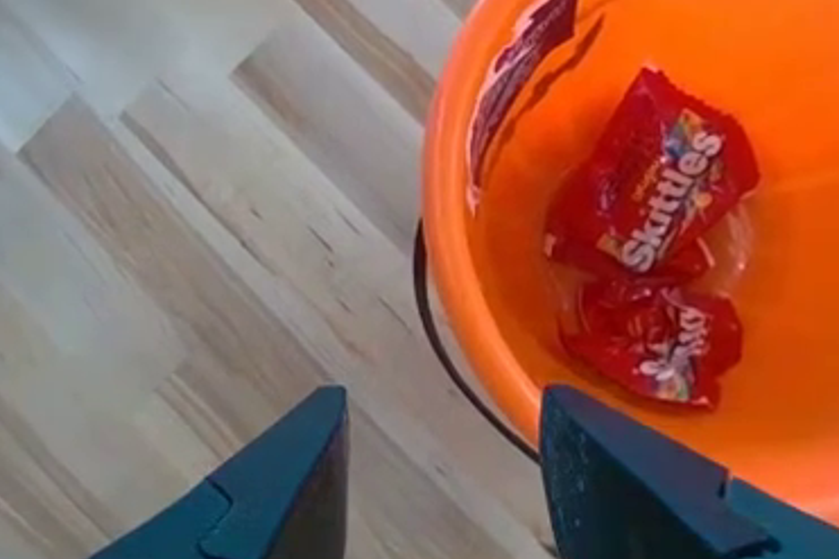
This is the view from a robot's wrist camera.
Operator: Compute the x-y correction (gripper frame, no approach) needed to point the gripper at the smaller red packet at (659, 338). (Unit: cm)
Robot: To center the smaller red packet at (659, 338) on the tool axis, the gripper moves 9.1 cm right and 5.7 cm down.
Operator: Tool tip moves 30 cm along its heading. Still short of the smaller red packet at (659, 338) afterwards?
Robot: no
